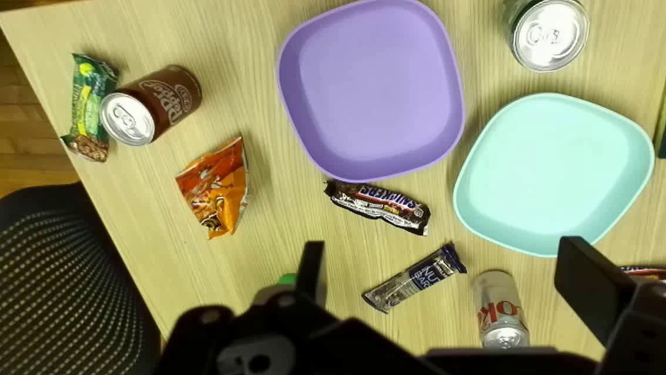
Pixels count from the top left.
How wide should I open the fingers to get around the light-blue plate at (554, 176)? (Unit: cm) 18.1
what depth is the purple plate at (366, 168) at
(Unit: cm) 51.2
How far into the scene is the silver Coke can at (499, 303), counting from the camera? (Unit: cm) 51.5
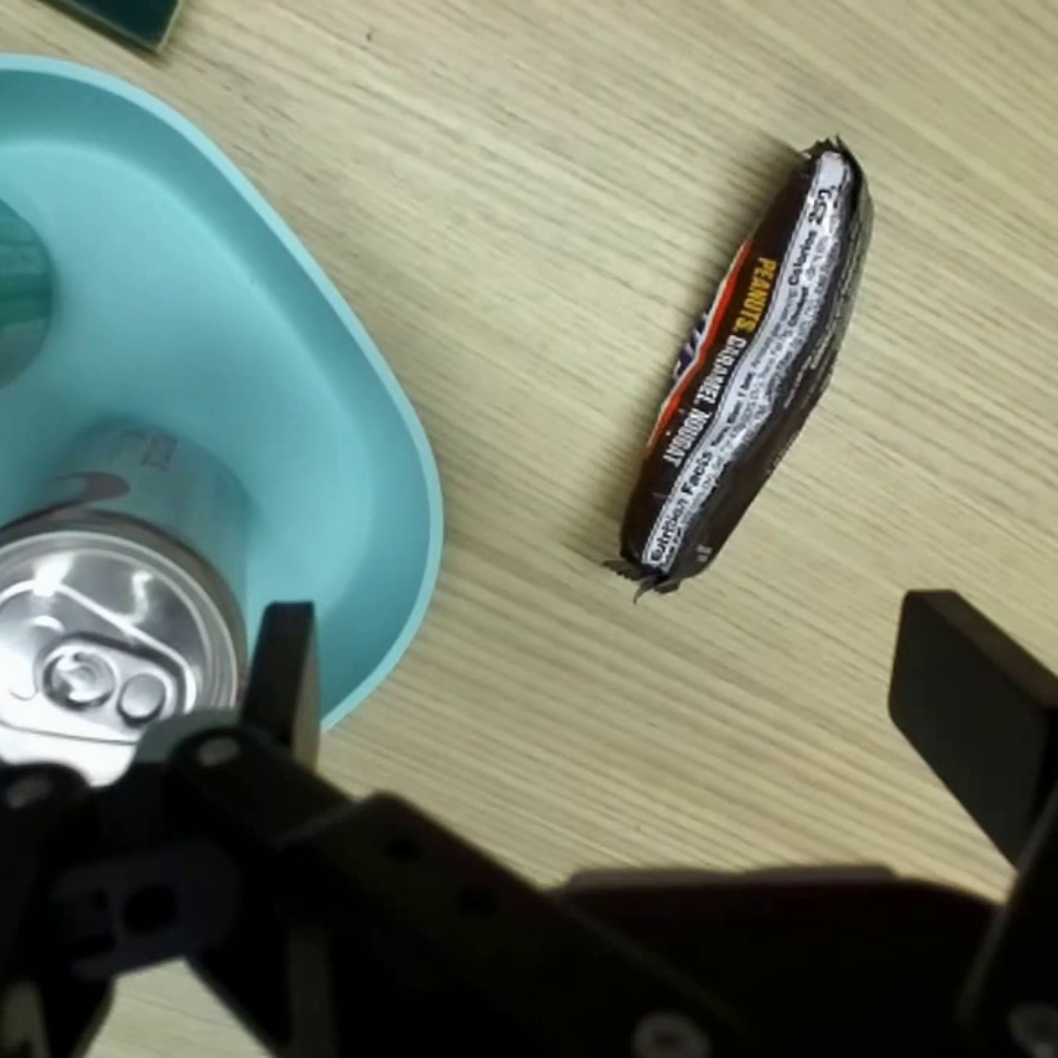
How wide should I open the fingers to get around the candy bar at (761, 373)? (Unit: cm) 3.7
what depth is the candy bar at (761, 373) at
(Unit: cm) 27.3
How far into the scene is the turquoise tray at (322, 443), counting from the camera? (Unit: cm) 29.0
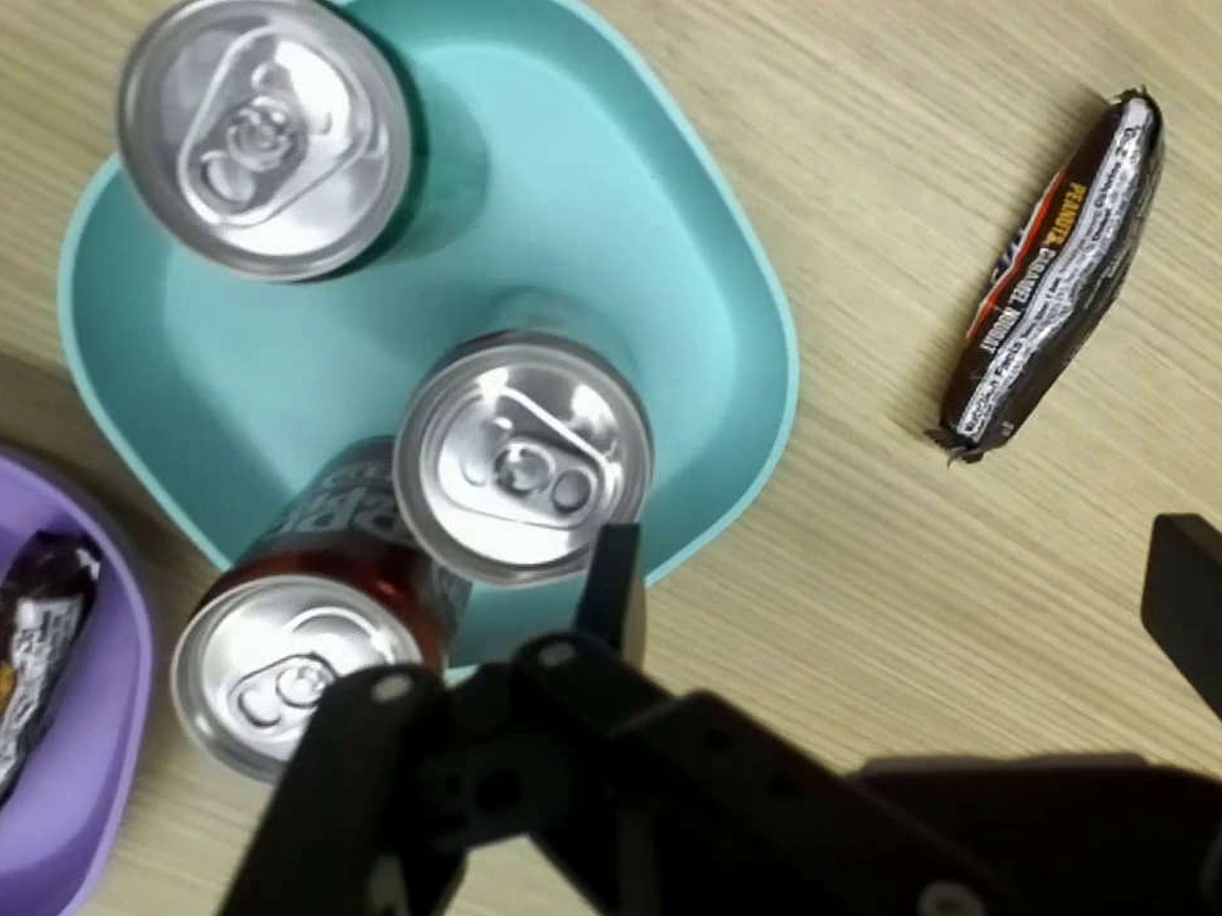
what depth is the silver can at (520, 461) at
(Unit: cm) 19.7
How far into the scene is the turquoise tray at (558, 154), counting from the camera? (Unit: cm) 28.3
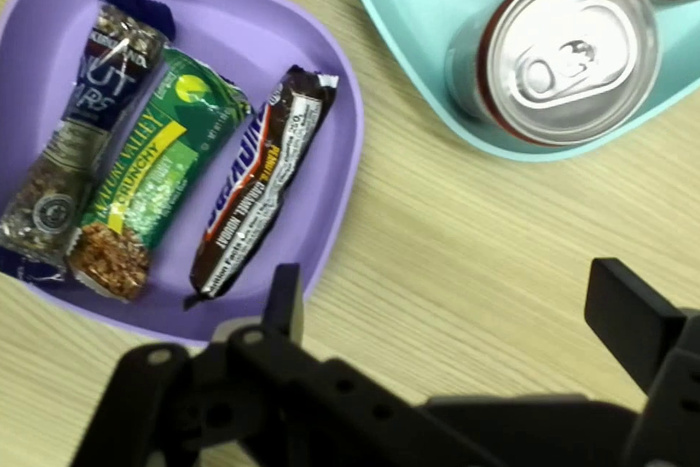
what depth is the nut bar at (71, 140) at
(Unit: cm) 25.8
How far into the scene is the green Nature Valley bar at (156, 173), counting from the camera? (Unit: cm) 26.2
